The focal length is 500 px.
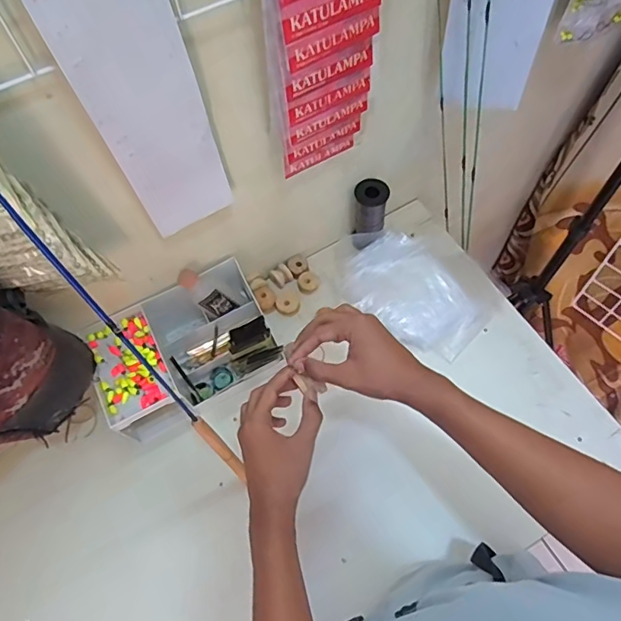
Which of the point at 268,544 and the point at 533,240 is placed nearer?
the point at 268,544

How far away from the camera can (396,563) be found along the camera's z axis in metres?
0.60

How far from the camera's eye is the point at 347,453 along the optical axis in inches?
25.92

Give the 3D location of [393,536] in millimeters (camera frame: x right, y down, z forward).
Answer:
(103, 279, 614)

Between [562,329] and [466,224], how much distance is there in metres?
0.62

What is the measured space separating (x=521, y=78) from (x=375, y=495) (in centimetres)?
52.7

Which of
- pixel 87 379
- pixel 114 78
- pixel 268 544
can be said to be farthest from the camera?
pixel 87 379

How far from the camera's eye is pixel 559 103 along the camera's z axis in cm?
82.7

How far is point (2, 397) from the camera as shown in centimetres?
48.8

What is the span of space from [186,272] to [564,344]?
0.96m

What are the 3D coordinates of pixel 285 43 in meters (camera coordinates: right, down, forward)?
(-0.022, -0.230, 0.428)

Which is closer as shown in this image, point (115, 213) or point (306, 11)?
point (306, 11)

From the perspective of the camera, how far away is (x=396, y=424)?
0.67 meters

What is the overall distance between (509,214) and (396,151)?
0.49 m

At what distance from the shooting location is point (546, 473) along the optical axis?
15.56 inches

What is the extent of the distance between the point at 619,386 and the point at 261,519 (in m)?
0.96

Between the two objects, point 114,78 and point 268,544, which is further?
point 268,544

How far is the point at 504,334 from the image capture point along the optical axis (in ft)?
2.33

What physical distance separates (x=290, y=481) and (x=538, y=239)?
2.737 ft

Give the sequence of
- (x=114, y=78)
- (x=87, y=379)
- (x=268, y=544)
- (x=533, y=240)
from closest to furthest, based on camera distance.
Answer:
(x=114, y=78) < (x=268, y=544) < (x=87, y=379) < (x=533, y=240)

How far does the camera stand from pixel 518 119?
842 millimetres

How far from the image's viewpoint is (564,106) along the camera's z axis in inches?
32.80

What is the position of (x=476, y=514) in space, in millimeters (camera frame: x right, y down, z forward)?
(200, 246, 602)
